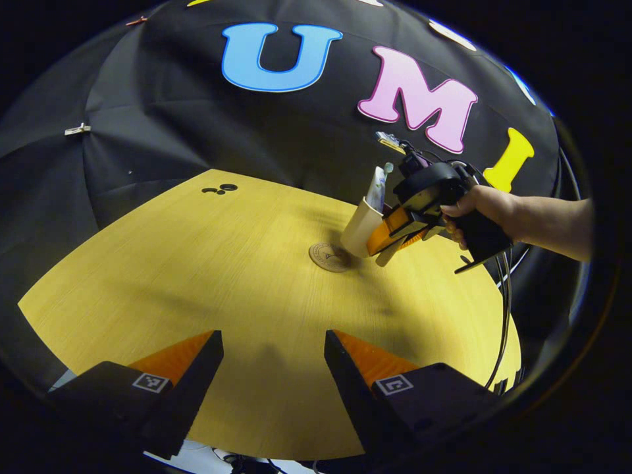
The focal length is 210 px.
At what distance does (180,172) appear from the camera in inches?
22.00

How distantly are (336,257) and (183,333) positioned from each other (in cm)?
31.5

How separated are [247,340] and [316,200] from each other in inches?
20.15

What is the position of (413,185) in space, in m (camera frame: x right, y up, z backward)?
(0.120, 0.069, -0.230)

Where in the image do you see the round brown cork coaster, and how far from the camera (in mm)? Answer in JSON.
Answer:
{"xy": [328, 257], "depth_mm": 416}

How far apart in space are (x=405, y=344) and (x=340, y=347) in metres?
0.228

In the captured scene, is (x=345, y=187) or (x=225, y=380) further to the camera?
(x=345, y=187)

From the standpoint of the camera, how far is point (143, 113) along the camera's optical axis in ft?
1.201

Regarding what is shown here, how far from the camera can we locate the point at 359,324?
0.293 metres

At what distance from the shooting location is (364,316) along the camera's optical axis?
1.018 ft

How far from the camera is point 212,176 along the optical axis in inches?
23.52

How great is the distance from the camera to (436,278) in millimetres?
442

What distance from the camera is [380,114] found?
1.549ft

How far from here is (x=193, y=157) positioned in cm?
55.6

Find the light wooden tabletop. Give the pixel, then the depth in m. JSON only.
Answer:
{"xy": [225, 282], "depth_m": 0.286}

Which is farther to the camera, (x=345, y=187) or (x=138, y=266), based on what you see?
(x=345, y=187)

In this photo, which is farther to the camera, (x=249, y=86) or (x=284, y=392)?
(x=249, y=86)

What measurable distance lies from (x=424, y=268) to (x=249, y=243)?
16.22 inches

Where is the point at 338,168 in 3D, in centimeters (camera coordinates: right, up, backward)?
(7.3, 23.4, -60.6)
